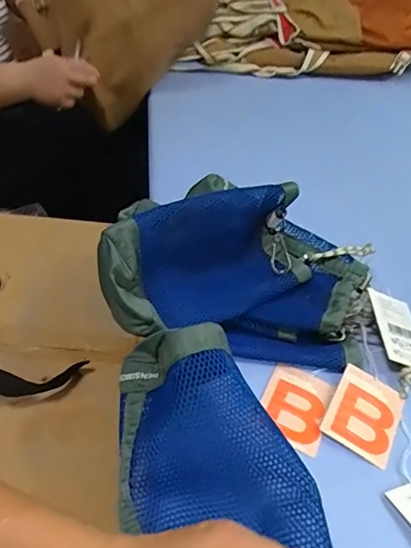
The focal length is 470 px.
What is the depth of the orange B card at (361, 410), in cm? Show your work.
Edge pixels: (381, 381), (349, 449)
Real size ≈ 6.4 cm
Size in pixels = √((381 - 349)² + (449 - 381)²) = 75 px
Distance = focal length · real size / size in pixels = 470 · 6.4 / 75 = 40.1 cm
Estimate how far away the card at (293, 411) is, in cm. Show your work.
Edge pixels: (324, 381), (294, 449)
Real size ≈ 6.4 cm
Size in pixels = √((324 - 294)² + (449 - 381)²) = 74 px
Distance = focal length · real size / size in pixels = 470 · 6.4 / 74 = 40.6 cm
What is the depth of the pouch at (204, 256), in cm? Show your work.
Edge pixels: (107, 304), (309, 268)
Real size ≈ 19.7 cm
Size in pixels = √((309 - 107)² + (304 - 268)²) = 205 px
Distance = focal length · real size / size in pixels = 470 · 19.7 / 205 = 45.2 cm
